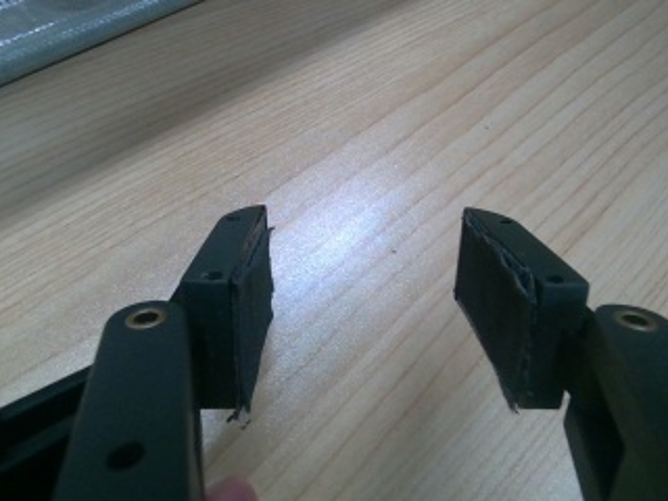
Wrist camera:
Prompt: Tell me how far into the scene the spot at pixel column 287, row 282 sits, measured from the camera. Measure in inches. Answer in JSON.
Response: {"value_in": 5.0}

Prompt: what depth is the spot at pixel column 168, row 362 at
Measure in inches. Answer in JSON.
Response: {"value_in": 2.5}

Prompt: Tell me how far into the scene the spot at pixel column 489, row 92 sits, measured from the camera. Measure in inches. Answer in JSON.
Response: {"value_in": 6.7}

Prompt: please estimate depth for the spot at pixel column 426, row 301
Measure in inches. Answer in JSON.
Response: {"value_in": 5.1}

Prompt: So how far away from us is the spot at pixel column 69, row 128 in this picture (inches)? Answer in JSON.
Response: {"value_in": 5.3}

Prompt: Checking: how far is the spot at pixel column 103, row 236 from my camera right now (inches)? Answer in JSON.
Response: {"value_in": 4.8}

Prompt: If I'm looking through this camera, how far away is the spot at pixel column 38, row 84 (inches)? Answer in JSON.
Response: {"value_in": 5.5}

